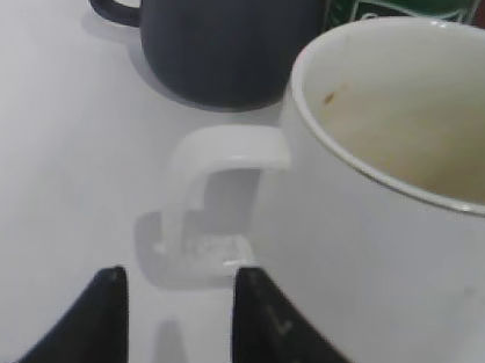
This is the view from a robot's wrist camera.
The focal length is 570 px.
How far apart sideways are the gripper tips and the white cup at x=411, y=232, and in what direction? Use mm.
right by 52 millimetres

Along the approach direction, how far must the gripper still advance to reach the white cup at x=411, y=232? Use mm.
12 millimetres

